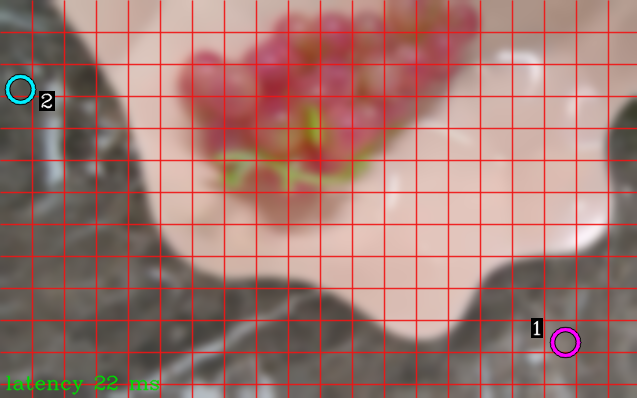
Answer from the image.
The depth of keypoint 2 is 0.239 metres.
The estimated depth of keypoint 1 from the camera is 0.319 metres.
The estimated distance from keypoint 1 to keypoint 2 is 0.306 metres.
